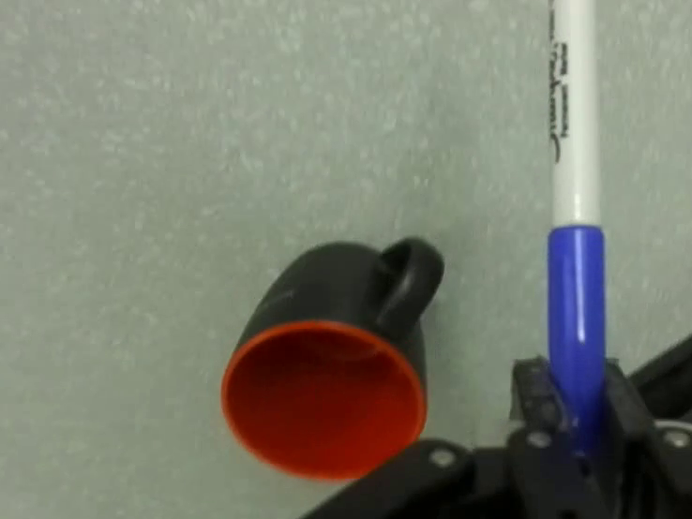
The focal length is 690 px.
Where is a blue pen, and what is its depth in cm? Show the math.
Position in the image: (574, 240)
Opposite edges: (554, 218), (600, 218)
Size in the image = 600 − 554 = 46 px
Physical size ≈ 1.0 cm
Depth = focal length × physical size ÷ size in the image = 690 × 1.0 ÷ 46 = 15.0 cm
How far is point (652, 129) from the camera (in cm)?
32.3
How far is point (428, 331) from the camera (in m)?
0.384
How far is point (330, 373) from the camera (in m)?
0.369
